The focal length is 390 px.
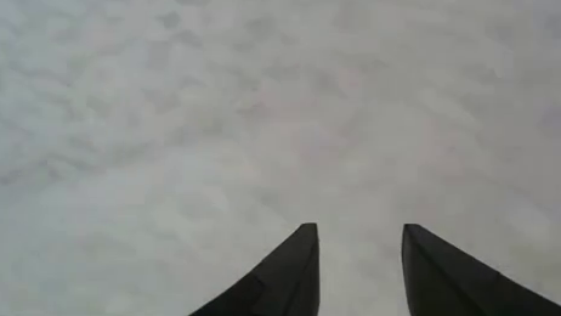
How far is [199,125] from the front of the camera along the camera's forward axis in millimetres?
222

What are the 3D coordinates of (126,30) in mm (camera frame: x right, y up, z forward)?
(-82, 68, 225)

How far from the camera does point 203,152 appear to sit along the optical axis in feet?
0.733

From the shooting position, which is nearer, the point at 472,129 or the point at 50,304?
the point at 472,129

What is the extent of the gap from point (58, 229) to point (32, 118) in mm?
68

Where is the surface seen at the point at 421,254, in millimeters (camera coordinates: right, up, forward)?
(31, -21, 84)

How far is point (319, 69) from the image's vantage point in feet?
0.664

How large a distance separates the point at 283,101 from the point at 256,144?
0.089ft

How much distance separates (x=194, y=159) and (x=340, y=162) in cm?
8.1

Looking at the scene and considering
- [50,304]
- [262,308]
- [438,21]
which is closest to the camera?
[262,308]

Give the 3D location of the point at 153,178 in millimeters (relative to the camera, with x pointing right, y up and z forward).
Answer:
(-72, -12, 233)

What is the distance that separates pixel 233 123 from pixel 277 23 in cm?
5.7

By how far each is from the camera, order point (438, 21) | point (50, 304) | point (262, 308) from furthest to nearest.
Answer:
1. point (50, 304)
2. point (438, 21)
3. point (262, 308)

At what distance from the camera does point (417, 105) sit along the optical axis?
0.632ft

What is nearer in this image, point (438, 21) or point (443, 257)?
point (443, 257)

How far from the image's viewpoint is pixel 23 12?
9.40 inches

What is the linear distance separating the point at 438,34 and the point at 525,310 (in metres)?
0.158

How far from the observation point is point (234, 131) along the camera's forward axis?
0.218 metres

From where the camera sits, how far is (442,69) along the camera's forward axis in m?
0.187

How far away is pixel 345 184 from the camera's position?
207 millimetres

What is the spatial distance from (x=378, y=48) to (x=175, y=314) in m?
0.194

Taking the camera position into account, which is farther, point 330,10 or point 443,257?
point 330,10

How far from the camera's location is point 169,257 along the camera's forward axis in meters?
0.240
